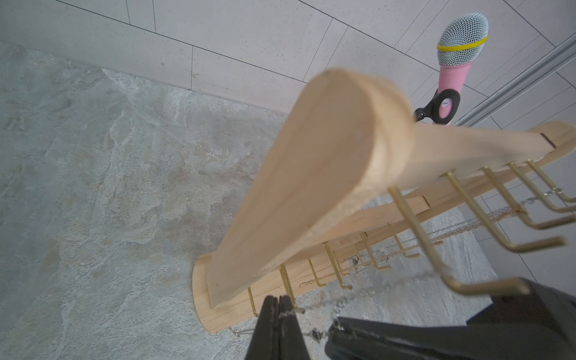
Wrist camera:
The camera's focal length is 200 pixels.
If I want the fingers aimed exactly at the jewelry display stand at <311, 175>, how do I shift them without going forward in centimetres?

About 0.7cm to the right and 7.0cm up.

